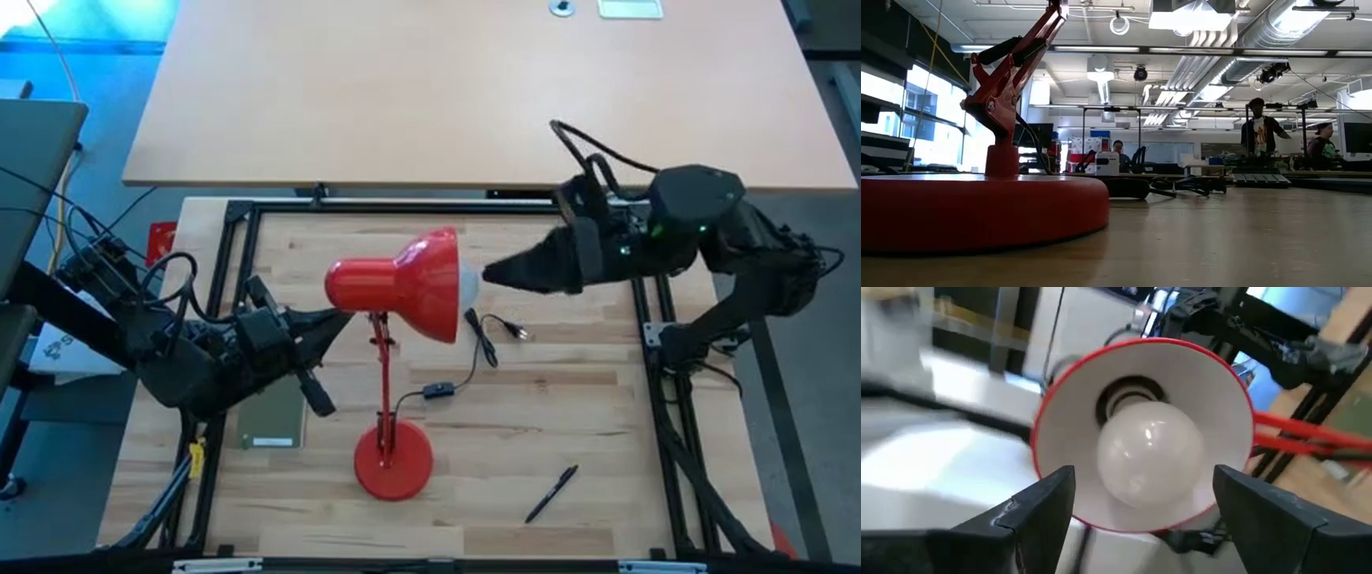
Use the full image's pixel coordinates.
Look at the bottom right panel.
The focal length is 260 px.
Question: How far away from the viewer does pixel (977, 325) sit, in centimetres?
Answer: 279.5 cm or so.

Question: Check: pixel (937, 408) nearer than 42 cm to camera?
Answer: No.

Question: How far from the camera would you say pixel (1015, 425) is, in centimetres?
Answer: Around 61.5 cm.

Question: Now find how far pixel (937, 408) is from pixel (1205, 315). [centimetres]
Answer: Looks like 62.6 cm.

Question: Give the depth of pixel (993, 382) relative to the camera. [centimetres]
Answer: About 315.6 cm.

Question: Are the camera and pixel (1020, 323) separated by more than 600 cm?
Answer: No.

